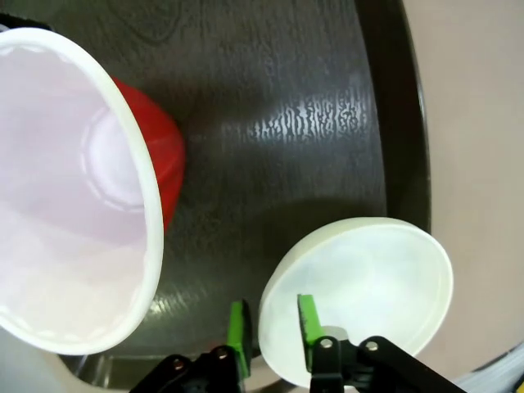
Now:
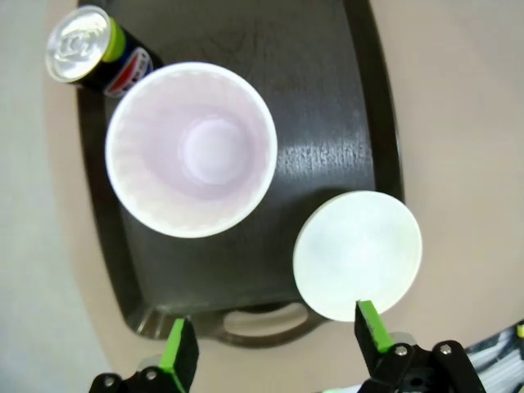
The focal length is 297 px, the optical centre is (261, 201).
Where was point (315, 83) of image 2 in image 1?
[286, 32]
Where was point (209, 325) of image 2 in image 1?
hidden
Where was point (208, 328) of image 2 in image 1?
hidden
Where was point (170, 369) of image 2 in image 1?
on the gripper
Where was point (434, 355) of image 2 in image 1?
on the gripper
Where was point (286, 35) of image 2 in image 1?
out of view
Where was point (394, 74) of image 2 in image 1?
[411, 20]
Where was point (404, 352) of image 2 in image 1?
on the gripper
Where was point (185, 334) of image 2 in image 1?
on the gripper
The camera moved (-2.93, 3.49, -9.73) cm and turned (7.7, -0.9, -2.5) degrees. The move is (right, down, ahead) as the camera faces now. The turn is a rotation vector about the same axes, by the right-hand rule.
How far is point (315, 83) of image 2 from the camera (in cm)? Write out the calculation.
Match in image 1: (286, 32)
Lens distortion: too large to triangulate
Depth by eye ≈ 25.5 cm
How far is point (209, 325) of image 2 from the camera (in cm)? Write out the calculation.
Match in image 1: hidden, so can't triangulate
Depth by eye ≈ 27.8 cm
